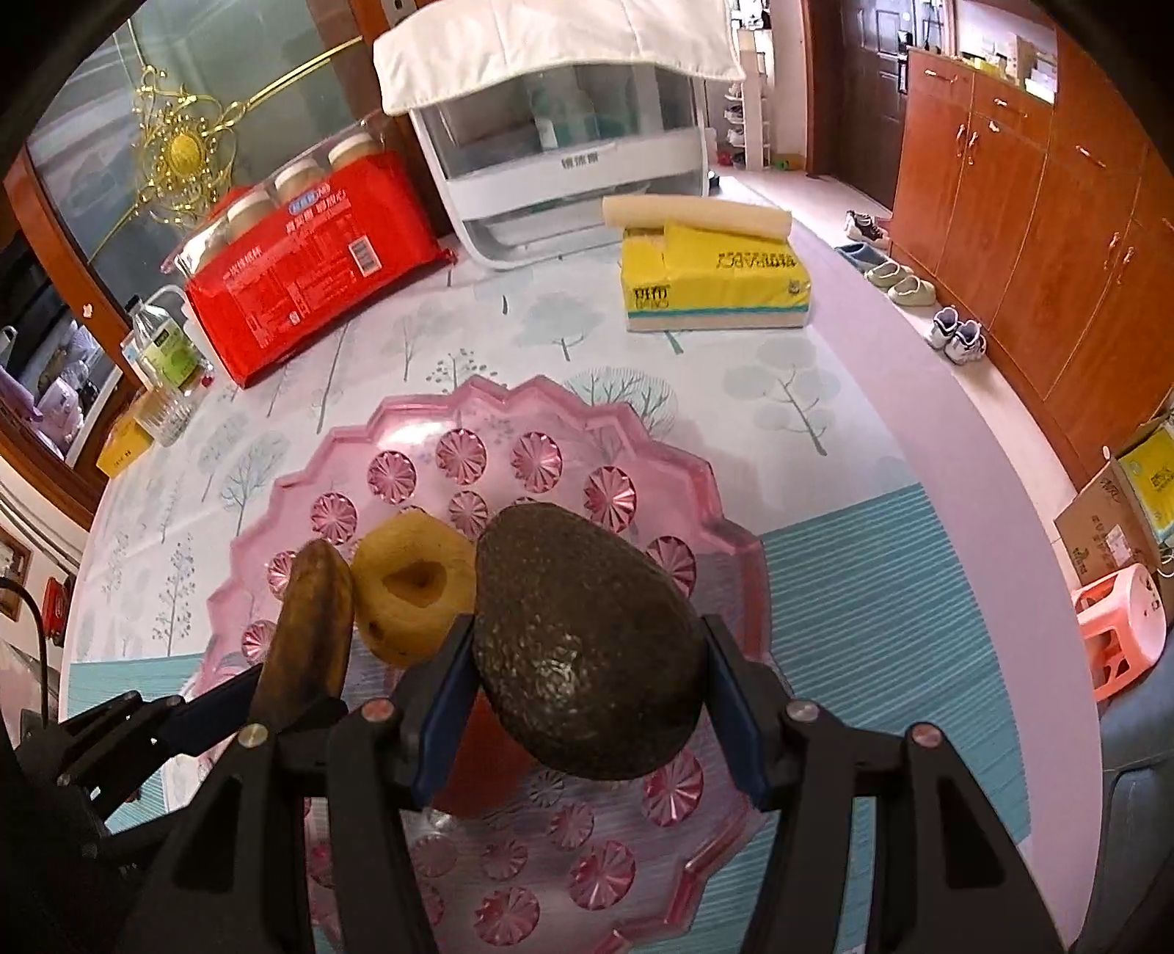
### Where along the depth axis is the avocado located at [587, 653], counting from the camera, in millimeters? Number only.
84

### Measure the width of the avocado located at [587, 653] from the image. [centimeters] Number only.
5.3

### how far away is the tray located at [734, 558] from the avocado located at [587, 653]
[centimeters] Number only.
8.3

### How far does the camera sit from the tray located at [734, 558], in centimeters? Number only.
14.9

